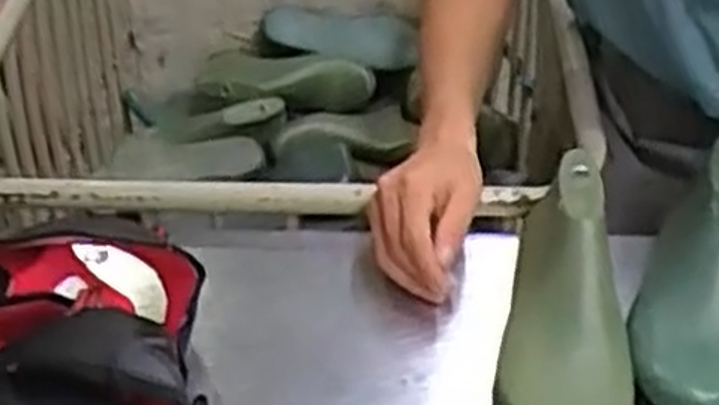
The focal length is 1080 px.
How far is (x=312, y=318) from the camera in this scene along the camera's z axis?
0.794m

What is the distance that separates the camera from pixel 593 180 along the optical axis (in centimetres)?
78.5

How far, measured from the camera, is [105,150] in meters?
1.397

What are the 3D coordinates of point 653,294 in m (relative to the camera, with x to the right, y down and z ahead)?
(0.204, 0.064, 0.753)

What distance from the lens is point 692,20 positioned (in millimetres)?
897

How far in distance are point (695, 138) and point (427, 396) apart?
0.416 m

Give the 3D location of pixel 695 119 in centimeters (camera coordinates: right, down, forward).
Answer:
(29.8, -7.3, 97.2)

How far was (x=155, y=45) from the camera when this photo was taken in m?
1.427

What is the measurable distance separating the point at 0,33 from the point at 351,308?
0.736 m

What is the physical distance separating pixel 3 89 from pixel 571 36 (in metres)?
0.694

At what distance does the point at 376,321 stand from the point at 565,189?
16.6 centimetres

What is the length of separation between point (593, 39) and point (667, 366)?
469 millimetres

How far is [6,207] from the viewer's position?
837 millimetres

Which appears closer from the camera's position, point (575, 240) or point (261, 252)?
point (575, 240)

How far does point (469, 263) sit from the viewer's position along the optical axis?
0.832 m

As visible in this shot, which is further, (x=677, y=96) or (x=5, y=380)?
(x=677, y=96)

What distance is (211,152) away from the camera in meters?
1.437

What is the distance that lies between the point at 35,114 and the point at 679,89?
781mm

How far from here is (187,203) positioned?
2.784 ft

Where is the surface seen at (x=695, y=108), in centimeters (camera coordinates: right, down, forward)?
(29.6, -8.2, 96.4)

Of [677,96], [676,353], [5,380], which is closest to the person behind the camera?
[5,380]

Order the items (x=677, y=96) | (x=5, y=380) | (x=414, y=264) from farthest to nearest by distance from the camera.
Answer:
(x=677, y=96)
(x=414, y=264)
(x=5, y=380)

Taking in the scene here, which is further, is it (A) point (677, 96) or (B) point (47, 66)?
(B) point (47, 66)
